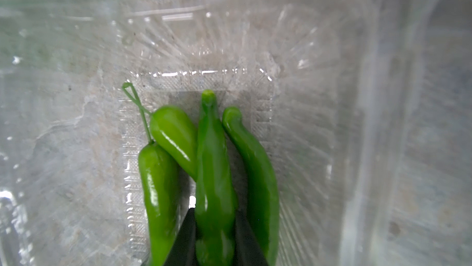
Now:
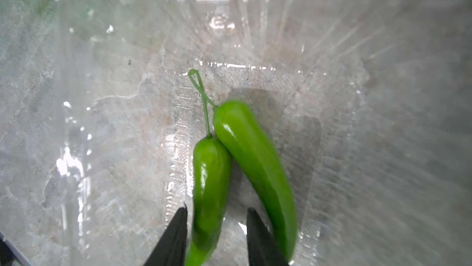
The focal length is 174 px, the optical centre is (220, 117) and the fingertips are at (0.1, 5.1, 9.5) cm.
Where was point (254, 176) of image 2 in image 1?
[192, 172]
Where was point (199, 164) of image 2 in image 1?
[145, 171]
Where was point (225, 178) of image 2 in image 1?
[171, 179]
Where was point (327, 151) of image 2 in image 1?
[259, 138]
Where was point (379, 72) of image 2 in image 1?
[286, 65]
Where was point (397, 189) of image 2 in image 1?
[318, 159]
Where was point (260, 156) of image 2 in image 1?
[195, 153]
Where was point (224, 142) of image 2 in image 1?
[162, 145]
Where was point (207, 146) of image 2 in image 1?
[149, 152]
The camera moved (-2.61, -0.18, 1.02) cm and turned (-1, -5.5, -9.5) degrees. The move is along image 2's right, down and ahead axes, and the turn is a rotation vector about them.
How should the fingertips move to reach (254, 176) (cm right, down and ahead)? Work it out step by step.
Match in image 1: (192, 172)
Lens distortion: small
Corrected for the turn = (192, 172) rotated by (1, 5.5, 9.5) degrees = (201, 164)
Parallax in x = 201 − 254 = -53 px
Pixels from centre = 201 − 220 = -19 px
Depth = (focal length × move right − pixels from centre × move ahead) ÷ parallax = (174 × (-2.61) − (-19) × 1.02) ÷ (-53) = (-454.14 − (-19.38)) ÷ (-53) = -434.76 ÷ (-53) = 8.2 cm
Right of the camera ≈ 1.6 cm
Down from the camera ≈ 2.6 cm
From the fingertips = (right, down, depth) − fingertips = (1.6, 2.6, 8.2) − (0.1, 5.1, 9.5) = (1.5, -2.5, -1.3) cm
If I closed now, would that point be between the fingertips? no
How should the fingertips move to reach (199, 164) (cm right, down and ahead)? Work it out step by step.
Match in image 1: (145, 171)
Lens distortion: small
Corrected for the turn = (145, 171) rotated by (1, 5.5, 9.5) degrees = (157, 155)
Parallax in x = 157 − 199 = -42 px
Pixels from centre = 157 − 220 = -63 px
Depth = (focal length × move right − pixels from centre × move ahead) ÷ parallax = (174 × (-2.61) − (-63) × 1.02) ÷ (-42) = (-454.14 − (-64.26)) ÷ (-42) = -389.88 ÷ (-42) = 9.3 cm
Right of the camera ≈ -1.1 cm
Down from the camera ≈ 2.3 cm
From the fingertips = (right, down, depth) − fingertips = (-1.1, 2.3, 9.3) − (0.1, 5.1, 9.5) = (-1.2, -2.8, -0.2) cm
If I closed now, would that point be between the fingertips? no
